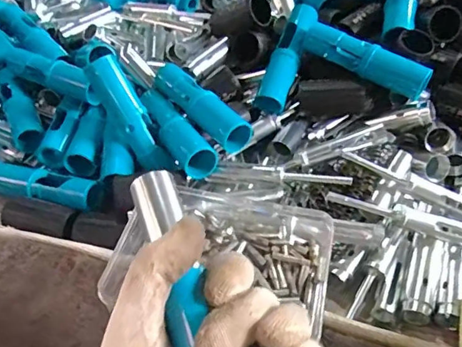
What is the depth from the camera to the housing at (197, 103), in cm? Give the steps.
Edges: (161, 67), (245, 145)
Physical size across the view ≈ 10.6 cm
Size in the image = sqrt((245 - 161)^2 + (145 - 67)^2) = 115 px
Focal length ≈ 470 px
Distance from the camera = focal length * physical size / size in the image = 470 * 10.6 / 115 = 43.3 cm
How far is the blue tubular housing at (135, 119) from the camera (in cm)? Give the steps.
Edges: (96, 58), (158, 169)
Physical size across the view ≈ 11.4 cm
Size in the image = sqrt((158 - 96)^2 + (169 - 58)^2) = 127 px
Distance from the camera = focal length * physical size / size in the image = 470 * 11.4 / 127 = 42.2 cm
